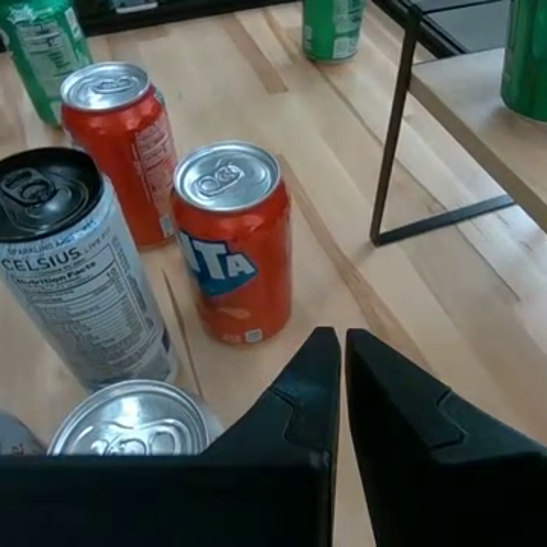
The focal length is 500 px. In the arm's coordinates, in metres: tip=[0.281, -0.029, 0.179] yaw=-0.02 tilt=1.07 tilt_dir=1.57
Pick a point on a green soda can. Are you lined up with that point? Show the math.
Green soda can: at (38, 25)
Where the gripper would land, going straight down: below the picture
Gap right in the picture ≈ -0.233 m
Gap up in the picture ≈ 0.357 m
Picture right, in the arm's axes = (cos(yaw), sin(yaw)) = (cos(-0.02), sin(-0.02)) = (1.000, -0.020)
Picture up, in the arm's axes = (-sin(yaw), cos(yaw)) = (0.020, 1.000)
Move = gap right × picture right + gap up × picture up = -0.233 × (1.000, -0.020) + 0.357 × (0.020, 1.000) = (-0.226, 0.362) m
Target = tip + move = (0.281, -0.029) + (-0.226, 0.362) = (0.055, 0.333) m
Distance to move = √((-0.226)² + 0.362²) = 0.427 m
Lined up (within 0.02 m)? 0.427 ≥ 0.02, so no
